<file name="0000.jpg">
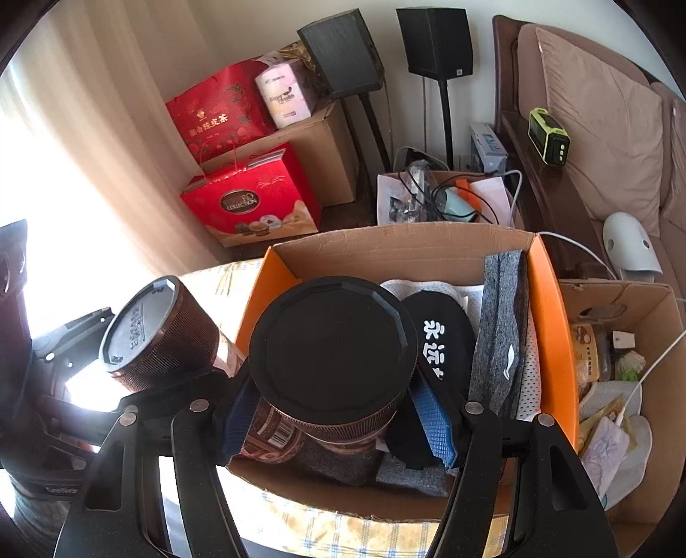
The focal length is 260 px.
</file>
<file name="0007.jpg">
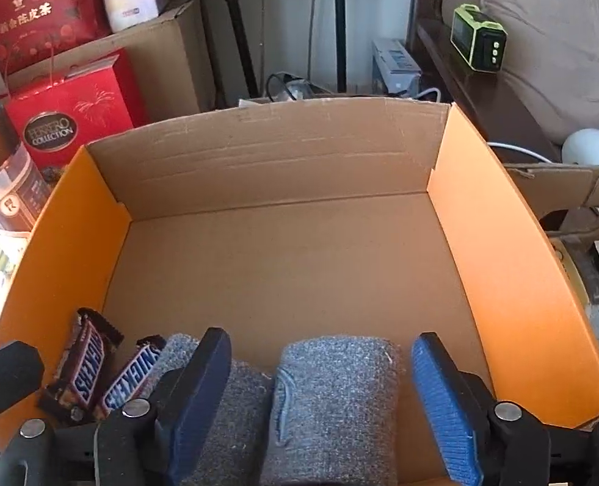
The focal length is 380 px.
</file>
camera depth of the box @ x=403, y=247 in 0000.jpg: 276 mm
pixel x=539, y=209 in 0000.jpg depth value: 384 mm
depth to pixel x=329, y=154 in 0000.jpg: 583 mm
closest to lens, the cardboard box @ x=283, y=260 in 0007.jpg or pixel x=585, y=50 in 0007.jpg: the cardboard box @ x=283, y=260 in 0007.jpg
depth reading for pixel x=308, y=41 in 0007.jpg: 873 mm
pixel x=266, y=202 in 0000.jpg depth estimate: 605 mm
